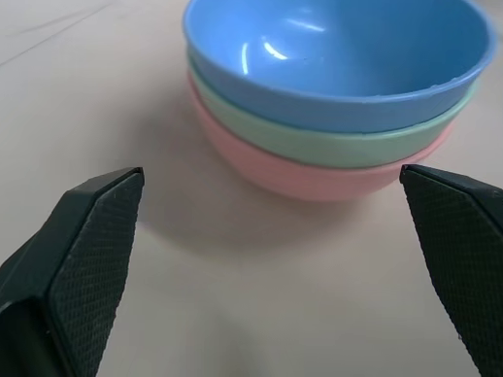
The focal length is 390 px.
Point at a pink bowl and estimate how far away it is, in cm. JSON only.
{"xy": [316, 178], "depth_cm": 15.3}
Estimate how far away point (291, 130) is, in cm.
13.8
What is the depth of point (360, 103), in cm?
12.5
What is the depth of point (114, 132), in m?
0.222
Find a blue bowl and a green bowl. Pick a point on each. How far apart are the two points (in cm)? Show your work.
Blue bowl: pixel (340, 42), depth ≈ 22.5 cm
Green bowl: pixel (316, 137), depth ≈ 13.6 cm
Offset in the image plane ≈ 6.7 cm
Depth offset = 22.5 - 13.6 = 8.9 cm
Straight-line distance = √(offset in the image plane² + depth offset²) = √(6.7² + 8.9²) = 11.1 cm
